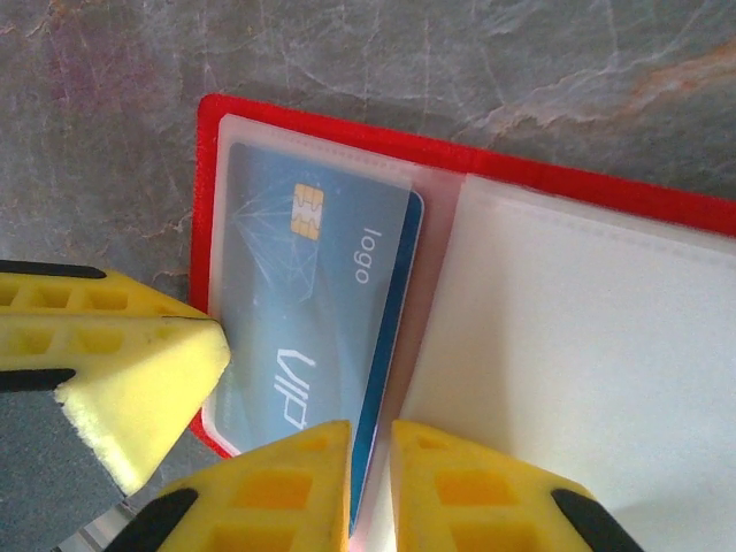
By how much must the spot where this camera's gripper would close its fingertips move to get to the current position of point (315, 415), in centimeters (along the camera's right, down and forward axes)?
(-1.4, -0.1, 1.4)

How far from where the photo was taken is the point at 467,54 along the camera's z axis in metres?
0.085

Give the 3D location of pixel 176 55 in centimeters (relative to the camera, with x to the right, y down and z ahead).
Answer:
(-5.7, -6.3, 12.9)

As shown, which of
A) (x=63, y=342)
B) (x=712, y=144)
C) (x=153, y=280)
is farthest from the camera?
(x=153, y=280)

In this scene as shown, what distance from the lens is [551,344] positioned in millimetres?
74

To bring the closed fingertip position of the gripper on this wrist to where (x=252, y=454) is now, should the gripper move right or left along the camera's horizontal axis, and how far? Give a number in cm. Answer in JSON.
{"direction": "left", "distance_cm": 2.0}

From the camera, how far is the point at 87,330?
0.331 feet

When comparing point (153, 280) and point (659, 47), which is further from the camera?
point (153, 280)

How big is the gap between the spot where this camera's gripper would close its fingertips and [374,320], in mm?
25

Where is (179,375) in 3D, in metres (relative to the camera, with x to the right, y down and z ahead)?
(-0.046, 0.024, 0.106)

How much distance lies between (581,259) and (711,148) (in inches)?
0.99

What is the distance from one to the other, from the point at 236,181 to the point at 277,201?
1.5 centimetres

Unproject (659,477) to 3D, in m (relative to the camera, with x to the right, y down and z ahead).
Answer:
(0.045, 0.032, 0.069)

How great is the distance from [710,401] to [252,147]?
101mm

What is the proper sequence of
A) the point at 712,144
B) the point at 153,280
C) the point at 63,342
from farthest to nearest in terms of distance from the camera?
the point at 153,280 > the point at 63,342 > the point at 712,144

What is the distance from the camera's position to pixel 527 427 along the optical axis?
0.079 metres

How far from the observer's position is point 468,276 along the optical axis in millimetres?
81

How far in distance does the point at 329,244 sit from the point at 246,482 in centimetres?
4.9

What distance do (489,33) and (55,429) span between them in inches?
4.42

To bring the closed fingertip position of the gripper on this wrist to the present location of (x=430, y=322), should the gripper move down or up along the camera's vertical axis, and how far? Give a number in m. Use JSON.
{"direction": "up", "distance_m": 0.025}

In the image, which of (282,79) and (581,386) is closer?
(581,386)

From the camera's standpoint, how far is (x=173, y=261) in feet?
0.470

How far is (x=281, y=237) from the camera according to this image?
0.106 m

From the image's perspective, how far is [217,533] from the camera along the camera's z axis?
5.7 cm

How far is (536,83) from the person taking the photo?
0.079m

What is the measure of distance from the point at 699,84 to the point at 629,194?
18 millimetres

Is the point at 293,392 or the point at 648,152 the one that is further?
the point at 293,392
